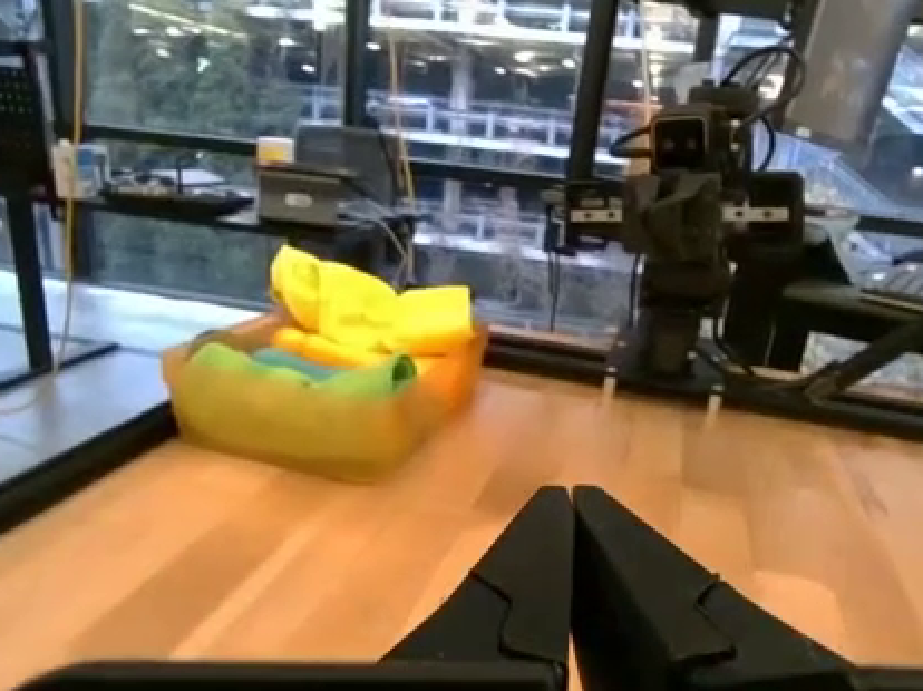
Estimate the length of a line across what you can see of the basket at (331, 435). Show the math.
Physical span ≈ 24.3 cm
Edges: (170, 389), (464, 407)
Span in pixels = √((464 − 170)² + (407 − 389)²) = 295 px
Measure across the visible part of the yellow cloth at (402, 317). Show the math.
Physical span ≈ 19.5 cm
Edges: (273, 287), (473, 334)
Span in pixels = √((473 − 273)² + (334 − 287)²) = 205 px
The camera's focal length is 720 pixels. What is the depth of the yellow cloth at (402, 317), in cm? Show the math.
Distance from the camera = focal length × physical span ÷ span in pixels = 720 × 19.5 ÷ 205 = 68.5 cm
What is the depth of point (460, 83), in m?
3.247
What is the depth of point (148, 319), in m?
3.575
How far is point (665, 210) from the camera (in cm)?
54.3
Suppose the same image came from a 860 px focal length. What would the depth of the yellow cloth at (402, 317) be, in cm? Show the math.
Distance from the camera = focal length × physical span ÷ span in pixels = 860 × 19.5 ÷ 205 = 81.8 cm
